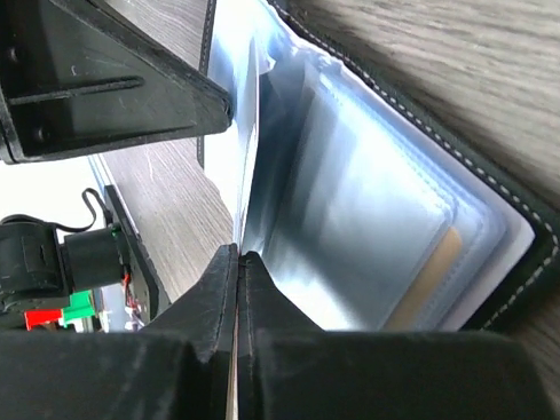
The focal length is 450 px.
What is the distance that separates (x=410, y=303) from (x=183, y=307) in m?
0.054

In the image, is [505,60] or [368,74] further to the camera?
[368,74]

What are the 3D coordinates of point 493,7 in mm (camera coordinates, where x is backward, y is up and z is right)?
(-88, 39, 41)

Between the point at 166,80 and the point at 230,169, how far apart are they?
48mm

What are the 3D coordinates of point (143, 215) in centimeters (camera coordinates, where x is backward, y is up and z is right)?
(-40.7, -0.5, -12.6)

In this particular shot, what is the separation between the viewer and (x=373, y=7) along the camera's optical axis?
11.5 cm

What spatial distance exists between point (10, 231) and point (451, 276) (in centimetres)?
42.1

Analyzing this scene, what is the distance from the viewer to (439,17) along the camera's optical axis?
9.9 cm

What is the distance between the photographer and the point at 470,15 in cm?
9.3

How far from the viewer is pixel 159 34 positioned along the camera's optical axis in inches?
10.79

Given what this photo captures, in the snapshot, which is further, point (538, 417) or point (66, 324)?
point (66, 324)

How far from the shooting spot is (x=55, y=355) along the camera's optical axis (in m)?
0.032

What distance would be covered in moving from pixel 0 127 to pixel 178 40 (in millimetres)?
120

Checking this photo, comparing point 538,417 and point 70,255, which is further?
point 70,255

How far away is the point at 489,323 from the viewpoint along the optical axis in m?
0.094

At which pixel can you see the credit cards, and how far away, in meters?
(361, 221), 0.120 meters

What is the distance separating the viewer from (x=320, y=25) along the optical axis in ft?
0.443

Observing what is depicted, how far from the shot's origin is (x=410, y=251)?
0.347 ft
